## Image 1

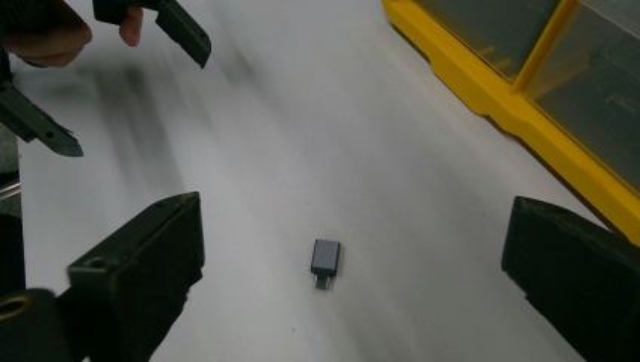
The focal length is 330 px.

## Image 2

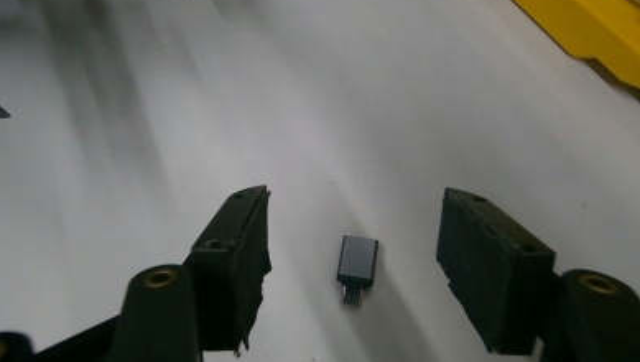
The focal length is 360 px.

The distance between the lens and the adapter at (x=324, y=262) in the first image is 18 centimeters.
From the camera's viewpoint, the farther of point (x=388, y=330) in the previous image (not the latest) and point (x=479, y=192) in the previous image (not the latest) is point (x=479, y=192) in the previous image (not the latest).
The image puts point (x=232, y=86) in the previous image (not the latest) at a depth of 26 centimeters.
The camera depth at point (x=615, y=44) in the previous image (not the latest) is 15 centimeters.
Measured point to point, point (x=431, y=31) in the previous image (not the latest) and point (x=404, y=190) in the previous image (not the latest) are 13 centimeters apart.
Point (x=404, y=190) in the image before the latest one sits 21 centimeters from the camera.
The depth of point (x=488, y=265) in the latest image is 8 centimeters.
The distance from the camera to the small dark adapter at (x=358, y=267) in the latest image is 14 centimeters.
